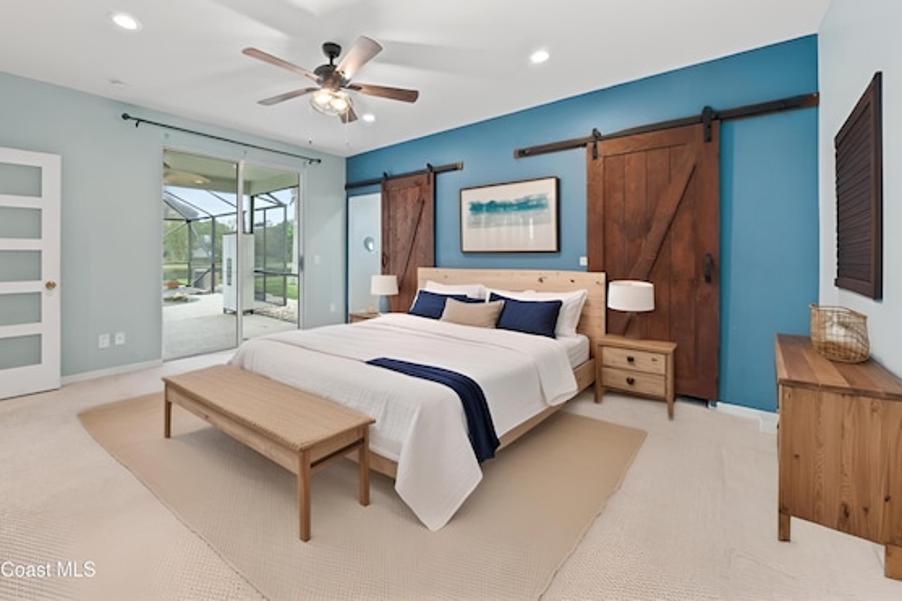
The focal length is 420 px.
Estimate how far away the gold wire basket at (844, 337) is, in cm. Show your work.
Endpoints: (810, 334), (868, 334)
Actual size: about 27.7 cm
Apparent size = 868 - 810 = 58 px
Depth = focal length * actual size / apparent size = 420 * 27.7 / 58 = 200.6 cm
